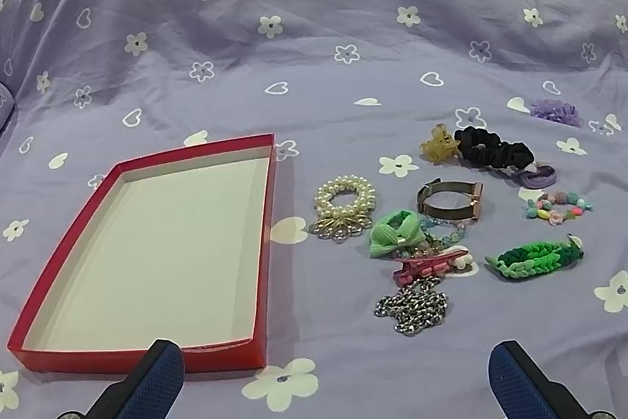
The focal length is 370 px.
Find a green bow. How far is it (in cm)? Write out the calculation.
Location: (393, 233)
Opposite edges: (370, 239), (421, 227)
Apparent span = sqrt((421 - 370)^2 + (239 - 227)^2) = 52 px
Real span ≈ 4.1 cm
Depth = focal length * real span / apparent span = 370 * 4.1 / 52 = 29.2 cm
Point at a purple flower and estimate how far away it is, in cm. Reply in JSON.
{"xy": [555, 110], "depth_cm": 42.6}
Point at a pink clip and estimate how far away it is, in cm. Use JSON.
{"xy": [427, 265], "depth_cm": 25.3}
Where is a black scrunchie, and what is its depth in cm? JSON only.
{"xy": [492, 147], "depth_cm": 36.9}
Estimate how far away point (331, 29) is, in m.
0.564
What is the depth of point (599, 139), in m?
0.396
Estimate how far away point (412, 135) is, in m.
0.421
